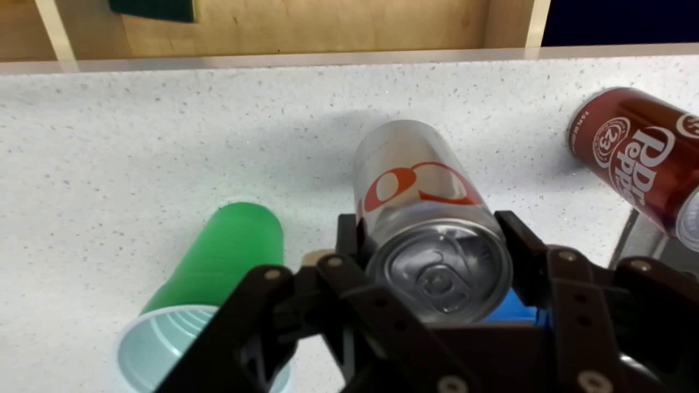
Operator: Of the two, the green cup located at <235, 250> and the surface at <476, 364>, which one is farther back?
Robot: green cup located at <235, 250>
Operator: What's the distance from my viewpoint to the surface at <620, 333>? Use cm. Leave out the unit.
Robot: 11.8
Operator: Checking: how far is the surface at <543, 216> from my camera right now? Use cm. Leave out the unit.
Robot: 32.0
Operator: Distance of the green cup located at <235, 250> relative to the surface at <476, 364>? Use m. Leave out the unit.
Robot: 0.187
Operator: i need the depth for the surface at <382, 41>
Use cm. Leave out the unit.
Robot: 39.1
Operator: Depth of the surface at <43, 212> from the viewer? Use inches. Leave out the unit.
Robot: 11.5
